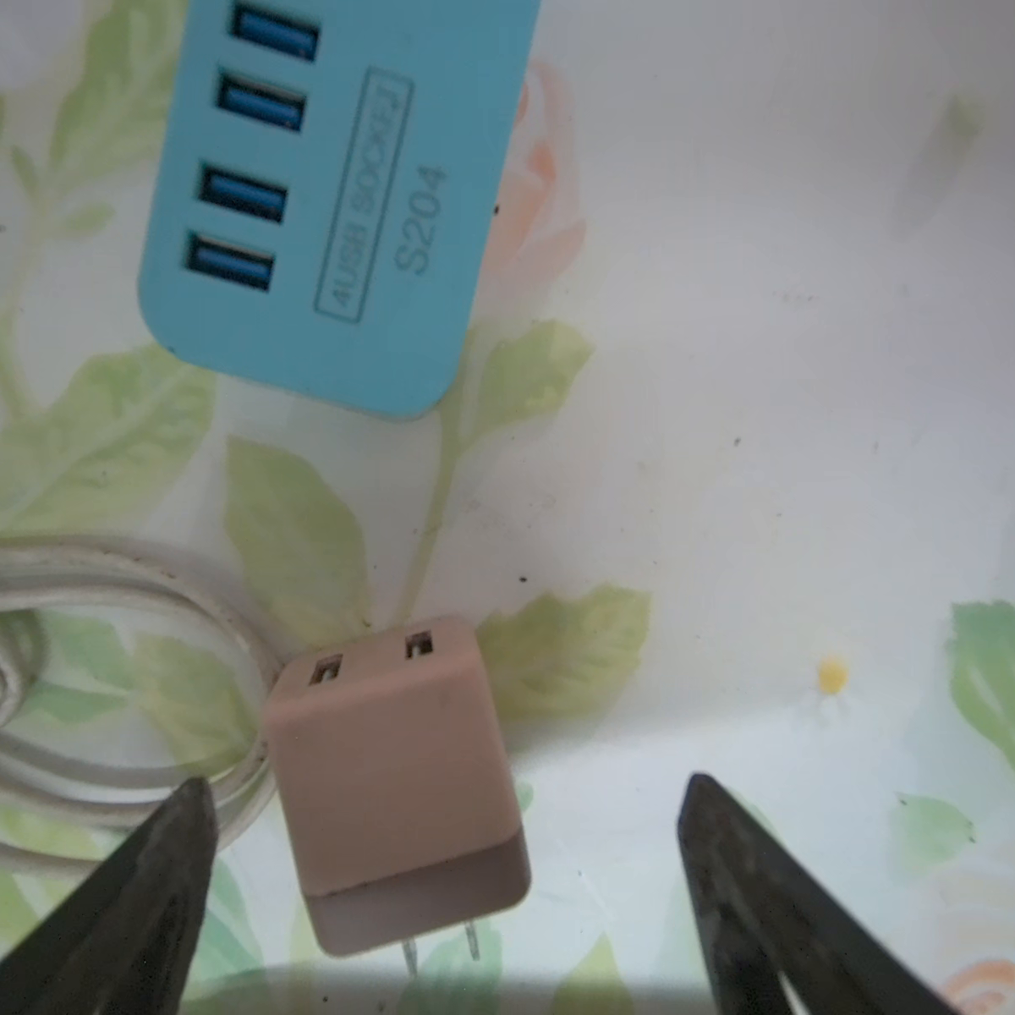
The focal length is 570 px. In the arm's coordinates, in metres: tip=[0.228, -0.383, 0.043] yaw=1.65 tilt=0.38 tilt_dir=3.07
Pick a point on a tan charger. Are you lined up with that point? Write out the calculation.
Tan charger: at (394, 772)
Going straight down, the gripper lands at: (453, 788)
Gap right in the picture ≈ -0.011 m
Gap up in the picture ≈ 0.003 m
Picture right, in the arm's axes = (cos(yaw), sin(yaw)) = (cos(1.65), sin(1.65)) = (-0.079, 0.997)
Picture up, in the arm's axes = (-sin(yaw), cos(yaw)) = (-0.997, -0.079)
Move = gap right × picture right + gap up × picture up = -0.011 × (-0.079, 0.997) + 0.003 × (-0.997, -0.079) = (-0.002, -0.011) m
Target = tip + move = (0.228, -0.383) + (-0.002, -0.011) = (0.226, -0.394) m
Distance to move = √((-0.002)² + (-0.011)²) = 0.011 m
Lined up (within 0.02 m)? 0.011 < 0.02, so yes
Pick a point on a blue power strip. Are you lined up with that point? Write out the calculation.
Blue power strip: at (337, 201)
Going straight down, the gripper lands at: (453, 788)
Gap right in the picture ≈ -0.017 m
Gap up in the picture ≈ 0.092 m
Picture right, in the arm's axes = (cos(yaw), sin(yaw)) = (cos(1.65), sin(1.65)) = (-0.079, 0.997)
Picture up, in the arm's axes = (-sin(yaw), cos(yaw)) = (-0.997, -0.079)
Move = gap right × picture right + gap up × picture up = -0.017 × (-0.079, 0.997) + 0.092 × (-0.997, -0.079) = (-0.090, -0.024) m
Target = tip + move = (0.228, -0.383) + (-0.090, -0.024) = (0.138, -0.407) m
Distance to move = √((-0.090)² + (-0.024)²) = 0.093 m
Lined up (within 0.02 m)? 0.093 ≥ 0.02, so no
